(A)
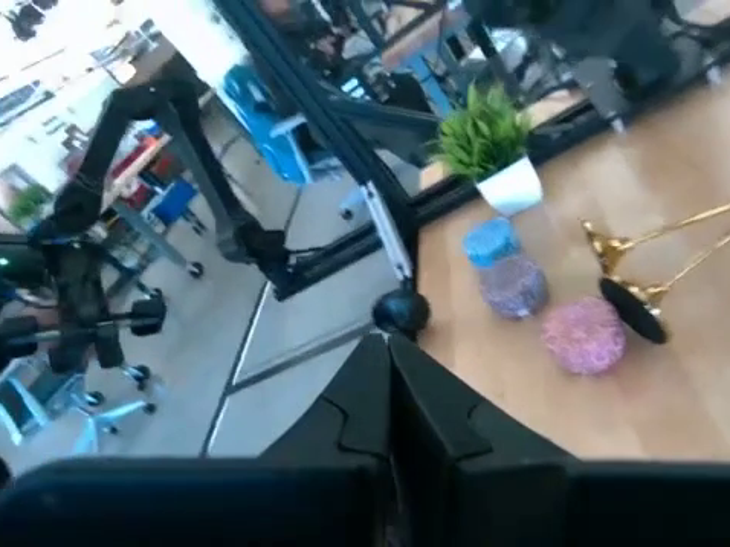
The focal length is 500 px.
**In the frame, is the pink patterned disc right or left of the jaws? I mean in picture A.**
Right.

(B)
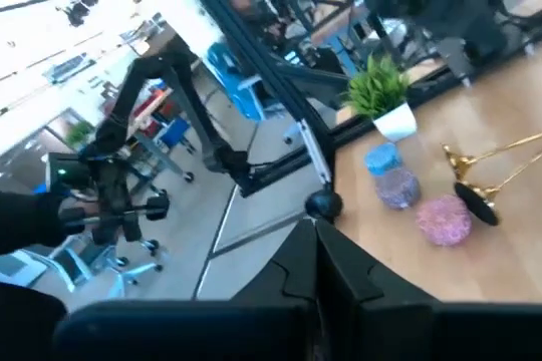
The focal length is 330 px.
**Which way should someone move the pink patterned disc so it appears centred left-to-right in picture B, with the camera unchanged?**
Left.

